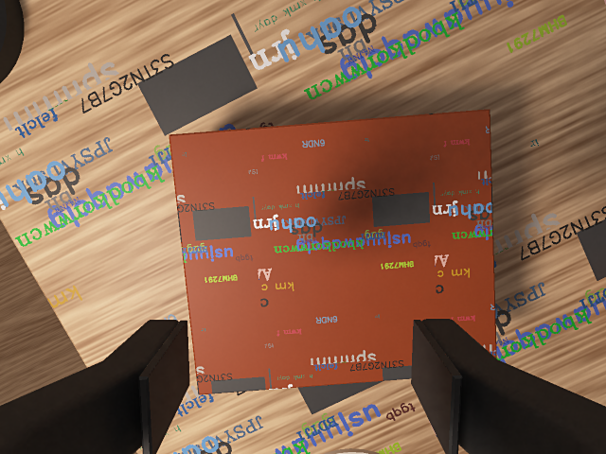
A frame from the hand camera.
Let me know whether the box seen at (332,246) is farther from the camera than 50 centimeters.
no

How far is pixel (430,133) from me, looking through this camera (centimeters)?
approximately 22.3 centimeters

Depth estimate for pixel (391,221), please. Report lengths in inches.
approximately 9.0 inches

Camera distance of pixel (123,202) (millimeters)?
approximately 296 millimeters

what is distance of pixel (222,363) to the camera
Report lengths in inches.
approximately 9.4 inches

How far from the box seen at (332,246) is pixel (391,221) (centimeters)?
approximately 3.1 centimeters

